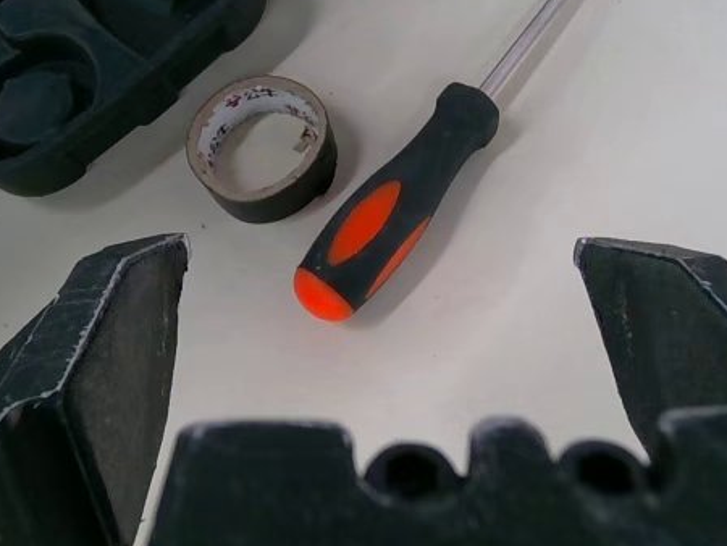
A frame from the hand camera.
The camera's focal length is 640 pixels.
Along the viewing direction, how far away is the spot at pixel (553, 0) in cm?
22.4
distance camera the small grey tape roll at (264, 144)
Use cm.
22.4
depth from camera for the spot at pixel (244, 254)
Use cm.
21.4
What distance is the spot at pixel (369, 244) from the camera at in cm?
19.0
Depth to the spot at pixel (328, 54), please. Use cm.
23.2
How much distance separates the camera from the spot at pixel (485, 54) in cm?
22.2
